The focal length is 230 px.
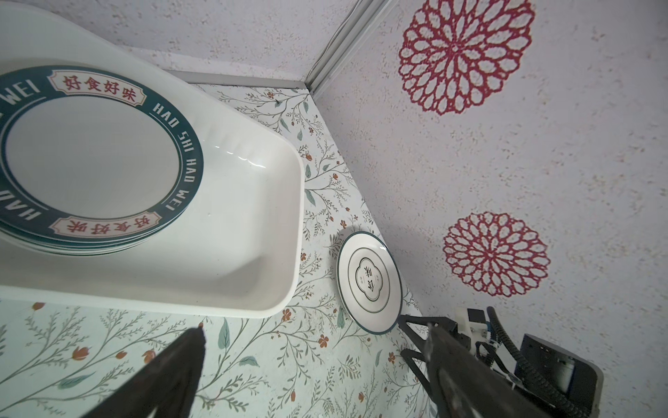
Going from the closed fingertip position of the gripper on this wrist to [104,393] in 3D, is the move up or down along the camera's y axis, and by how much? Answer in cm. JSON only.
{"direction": "down", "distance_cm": 11.0}

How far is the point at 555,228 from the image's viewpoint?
1.292 feet

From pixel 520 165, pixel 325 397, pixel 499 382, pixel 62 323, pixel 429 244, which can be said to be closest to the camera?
pixel 499 382

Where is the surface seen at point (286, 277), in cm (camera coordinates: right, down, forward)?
(-4.3, 8.8, 31.3)

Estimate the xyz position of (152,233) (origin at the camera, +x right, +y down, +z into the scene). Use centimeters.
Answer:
(-16.9, 2.5, 23.9)

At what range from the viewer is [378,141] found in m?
0.565

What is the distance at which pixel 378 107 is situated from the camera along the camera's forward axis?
54.1 cm

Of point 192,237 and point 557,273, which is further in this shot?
point 557,273

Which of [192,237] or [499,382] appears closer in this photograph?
[499,382]

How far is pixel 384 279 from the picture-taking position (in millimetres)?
472

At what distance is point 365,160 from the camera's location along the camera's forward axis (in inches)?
23.69

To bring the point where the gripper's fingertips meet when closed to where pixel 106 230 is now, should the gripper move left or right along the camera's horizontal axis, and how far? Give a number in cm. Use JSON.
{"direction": "left", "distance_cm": 19.8}

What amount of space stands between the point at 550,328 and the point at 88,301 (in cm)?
67.8

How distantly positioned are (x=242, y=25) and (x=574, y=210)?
615 mm

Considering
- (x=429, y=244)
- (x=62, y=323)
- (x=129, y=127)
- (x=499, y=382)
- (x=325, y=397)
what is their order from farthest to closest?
(x=429, y=244), (x=325, y=397), (x=129, y=127), (x=62, y=323), (x=499, y=382)

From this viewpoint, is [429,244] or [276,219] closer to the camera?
[276,219]

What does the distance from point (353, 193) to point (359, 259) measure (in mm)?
138

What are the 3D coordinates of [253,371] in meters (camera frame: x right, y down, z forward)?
(-0.080, 0.190, 0.288)

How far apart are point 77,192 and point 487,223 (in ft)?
1.998

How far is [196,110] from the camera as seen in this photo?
0.304 m

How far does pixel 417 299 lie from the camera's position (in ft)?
1.998

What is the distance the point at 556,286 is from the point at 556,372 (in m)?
0.207

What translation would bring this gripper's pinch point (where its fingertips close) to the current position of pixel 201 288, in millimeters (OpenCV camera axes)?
(-140, 42, 187)

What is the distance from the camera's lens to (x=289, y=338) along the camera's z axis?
12.94 inches

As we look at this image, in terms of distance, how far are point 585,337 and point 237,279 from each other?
59.1 centimetres

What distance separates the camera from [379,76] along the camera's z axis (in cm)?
52.1

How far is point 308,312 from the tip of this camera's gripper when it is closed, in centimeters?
28.1
